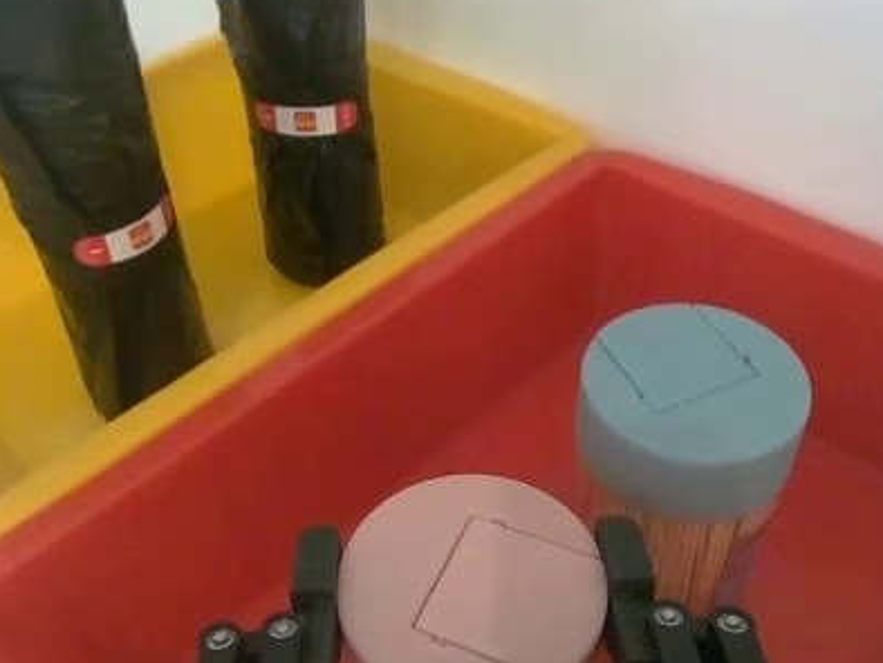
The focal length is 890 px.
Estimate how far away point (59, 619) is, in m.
0.193
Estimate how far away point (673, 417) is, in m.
0.178
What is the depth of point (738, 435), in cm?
17.2
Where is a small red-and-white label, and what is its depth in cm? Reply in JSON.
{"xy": [122, 245], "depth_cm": 25.0}
